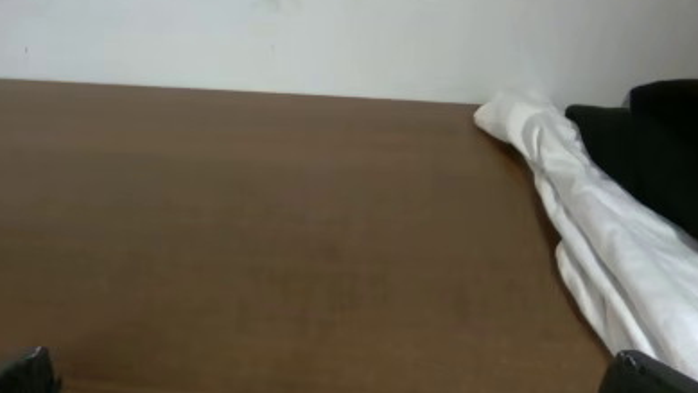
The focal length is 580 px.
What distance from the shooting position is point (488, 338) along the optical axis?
34.3 cm

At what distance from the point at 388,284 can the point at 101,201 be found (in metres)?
0.227

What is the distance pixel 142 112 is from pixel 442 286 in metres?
0.356

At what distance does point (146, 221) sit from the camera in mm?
418

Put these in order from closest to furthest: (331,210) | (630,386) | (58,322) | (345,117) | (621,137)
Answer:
(630,386) → (58,322) → (331,210) → (621,137) → (345,117)

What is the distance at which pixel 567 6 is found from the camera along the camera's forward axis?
0.575 metres

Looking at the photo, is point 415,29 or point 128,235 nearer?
point 128,235

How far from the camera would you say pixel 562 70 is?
61.2cm

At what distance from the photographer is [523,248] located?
418 millimetres

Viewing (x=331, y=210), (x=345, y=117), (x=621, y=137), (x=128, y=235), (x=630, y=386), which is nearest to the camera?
(x=630, y=386)

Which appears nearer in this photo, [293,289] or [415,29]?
[293,289]

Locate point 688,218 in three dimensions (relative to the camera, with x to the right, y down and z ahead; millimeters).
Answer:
(243, 15, 426)

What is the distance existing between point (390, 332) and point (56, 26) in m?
0.483

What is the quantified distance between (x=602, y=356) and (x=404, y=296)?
116 millimetres

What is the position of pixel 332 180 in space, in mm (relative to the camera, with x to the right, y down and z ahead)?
(-14, -14, 481)

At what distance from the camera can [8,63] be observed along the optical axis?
610 millimetres

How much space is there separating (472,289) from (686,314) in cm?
11.8

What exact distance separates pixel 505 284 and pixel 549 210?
3.50 inches

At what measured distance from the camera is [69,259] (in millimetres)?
378

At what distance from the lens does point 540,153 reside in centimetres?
49.1

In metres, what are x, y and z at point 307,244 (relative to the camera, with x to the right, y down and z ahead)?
(-0.029, 0.033, 0.407)

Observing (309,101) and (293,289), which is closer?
(293,289)

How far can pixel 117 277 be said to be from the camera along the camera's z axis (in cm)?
36.8
